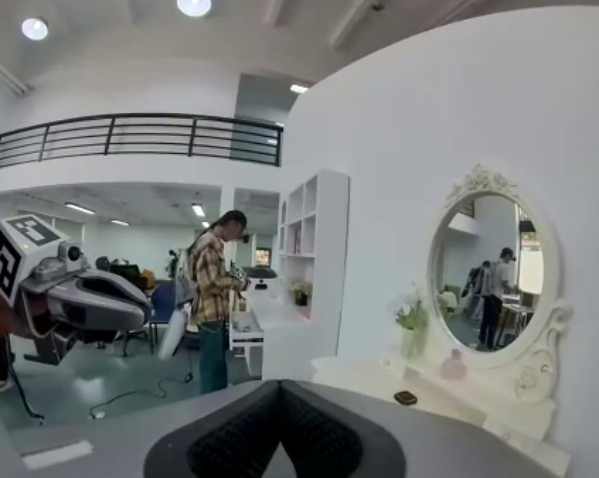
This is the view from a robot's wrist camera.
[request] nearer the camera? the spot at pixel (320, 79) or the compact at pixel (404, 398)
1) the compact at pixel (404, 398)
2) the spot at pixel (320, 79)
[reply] 1
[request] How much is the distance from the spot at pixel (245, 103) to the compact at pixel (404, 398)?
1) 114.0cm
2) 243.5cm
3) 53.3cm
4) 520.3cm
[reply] 4
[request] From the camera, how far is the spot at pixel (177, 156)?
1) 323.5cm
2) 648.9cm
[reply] 1
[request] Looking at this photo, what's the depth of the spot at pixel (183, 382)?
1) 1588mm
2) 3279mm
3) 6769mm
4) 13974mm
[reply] 1
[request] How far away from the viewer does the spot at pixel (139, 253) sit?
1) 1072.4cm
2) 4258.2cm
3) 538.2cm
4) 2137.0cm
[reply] 3
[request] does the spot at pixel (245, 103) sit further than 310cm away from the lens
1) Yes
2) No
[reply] 1
